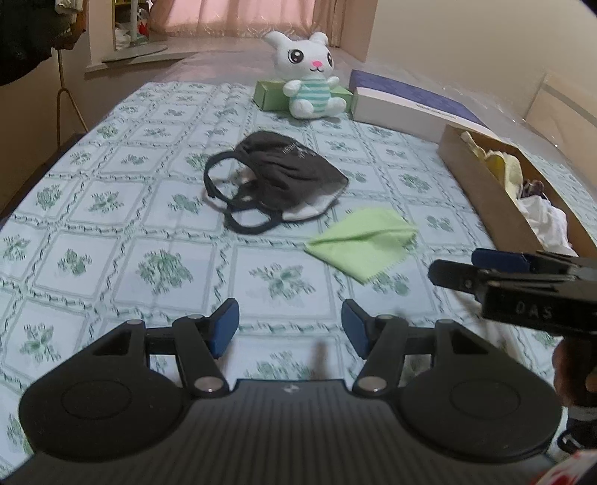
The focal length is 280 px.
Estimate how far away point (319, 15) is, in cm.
146.3
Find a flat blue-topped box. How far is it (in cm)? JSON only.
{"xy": [410, 102], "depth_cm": 50.3}
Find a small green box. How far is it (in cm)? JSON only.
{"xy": [269, 95], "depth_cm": 47.5}
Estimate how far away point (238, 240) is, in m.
0.255
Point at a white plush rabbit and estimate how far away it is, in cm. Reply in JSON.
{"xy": [309, 78], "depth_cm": 43.4}
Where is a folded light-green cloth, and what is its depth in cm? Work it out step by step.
Position in the image: (363, 238)
Endpoints: (345, 216), (382, 272)
Size in pixels = √((382 - 345)² + (272 - 216)²) = 67 px
True size ≈ 6.8 cm
Distance = focal length × true size / size in pixels = 280 × 6.8 / 67 = 28.4 cm
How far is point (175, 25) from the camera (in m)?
1.454
